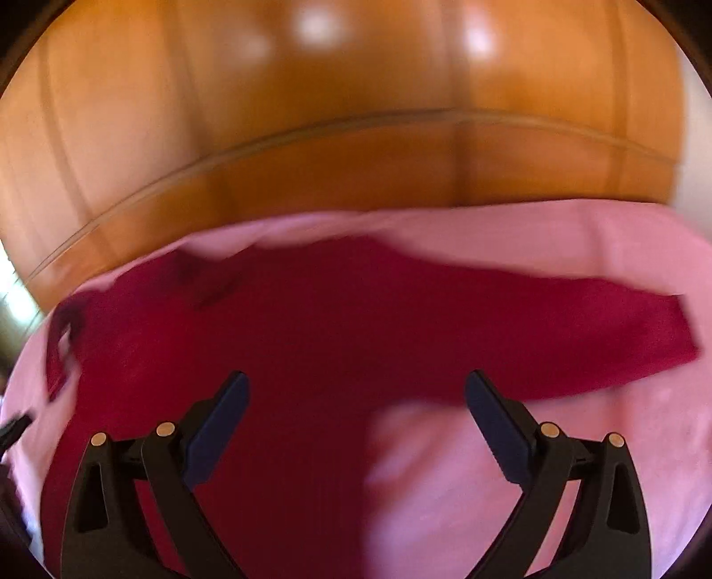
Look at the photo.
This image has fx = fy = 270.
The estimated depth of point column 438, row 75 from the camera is 28 centimetres.
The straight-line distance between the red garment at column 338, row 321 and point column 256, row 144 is 31 centimetres.
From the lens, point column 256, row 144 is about 36 centimetres away.
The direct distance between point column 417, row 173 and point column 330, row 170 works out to 14 centimetres.
